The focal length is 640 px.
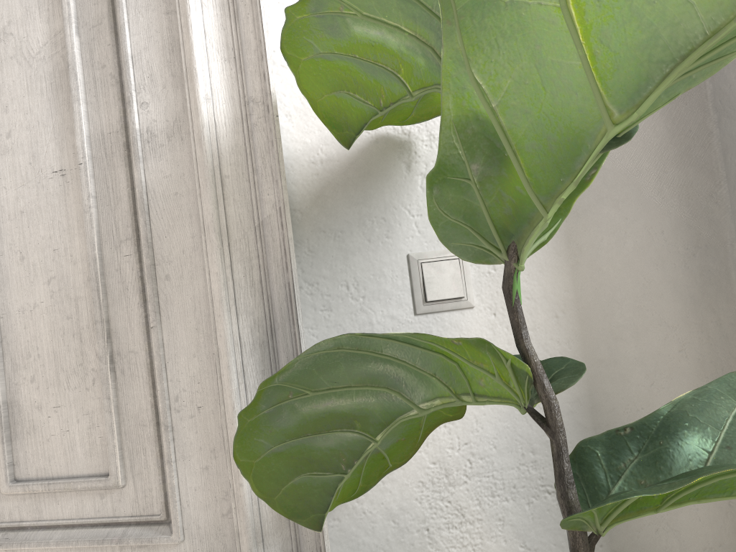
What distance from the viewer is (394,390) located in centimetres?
58

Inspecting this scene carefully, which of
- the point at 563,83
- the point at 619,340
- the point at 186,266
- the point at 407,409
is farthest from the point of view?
the point at 619,340

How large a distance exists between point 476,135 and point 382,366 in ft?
0.76

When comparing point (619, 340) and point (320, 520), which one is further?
point (619, 340)

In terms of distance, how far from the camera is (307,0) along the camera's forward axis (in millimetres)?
627

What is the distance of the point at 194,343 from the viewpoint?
31.8 inches

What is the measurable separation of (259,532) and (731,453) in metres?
0.54

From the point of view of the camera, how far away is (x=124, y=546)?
2.72 ft

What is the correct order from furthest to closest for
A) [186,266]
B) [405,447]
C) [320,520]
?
[186,266] → [405,447] → [320,520]

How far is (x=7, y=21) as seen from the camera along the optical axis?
3.01ft

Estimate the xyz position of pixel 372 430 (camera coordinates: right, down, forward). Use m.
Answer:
(0.00, 0.14, 0.61)

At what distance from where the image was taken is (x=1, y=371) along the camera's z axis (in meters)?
0.90

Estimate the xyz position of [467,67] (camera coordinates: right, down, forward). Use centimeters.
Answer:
(6, -13, 40)

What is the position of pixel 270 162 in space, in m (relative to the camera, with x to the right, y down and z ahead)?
(-0.12, -0.15, 0.78)

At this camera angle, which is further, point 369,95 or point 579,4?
point 369,95

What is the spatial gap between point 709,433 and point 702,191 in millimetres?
551

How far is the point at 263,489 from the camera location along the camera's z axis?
675 millimetres

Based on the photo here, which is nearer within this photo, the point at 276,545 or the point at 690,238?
the point at 276,545

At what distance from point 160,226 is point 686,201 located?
2.36 feet

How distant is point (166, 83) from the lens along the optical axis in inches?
32.5

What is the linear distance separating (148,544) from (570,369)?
61 centimetres

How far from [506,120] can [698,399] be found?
0.26 m

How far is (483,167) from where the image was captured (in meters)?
0.45
